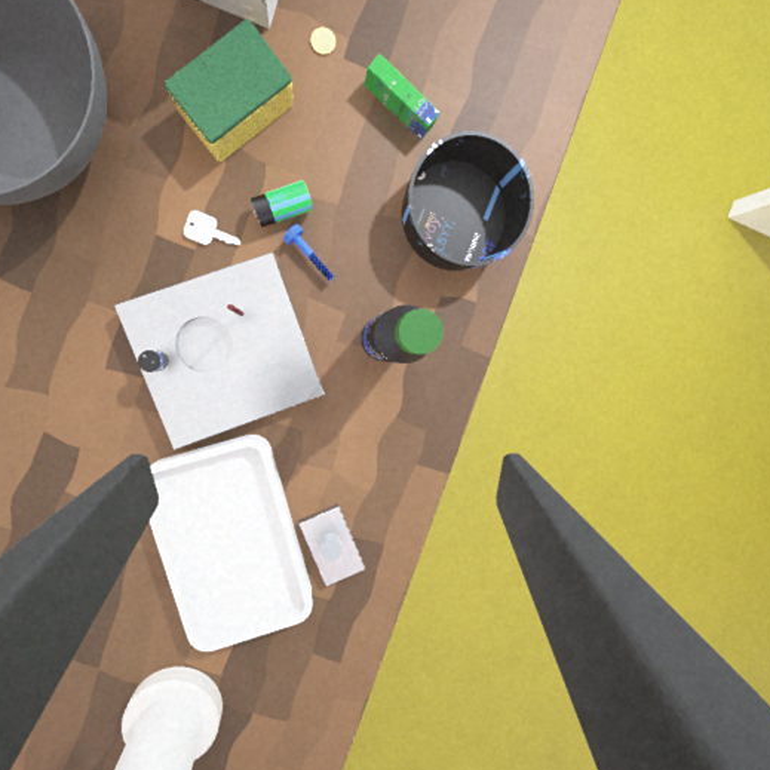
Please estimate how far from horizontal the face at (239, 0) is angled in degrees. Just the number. 90
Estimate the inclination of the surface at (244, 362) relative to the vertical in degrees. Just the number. 90
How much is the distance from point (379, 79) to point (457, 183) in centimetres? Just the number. 11.4
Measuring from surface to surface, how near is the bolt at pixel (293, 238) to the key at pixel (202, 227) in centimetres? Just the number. 4.0
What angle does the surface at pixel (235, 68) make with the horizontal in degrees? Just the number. 0
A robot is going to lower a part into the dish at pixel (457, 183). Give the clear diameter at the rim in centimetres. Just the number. 10.8
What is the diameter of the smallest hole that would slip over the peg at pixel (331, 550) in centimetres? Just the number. 2.1
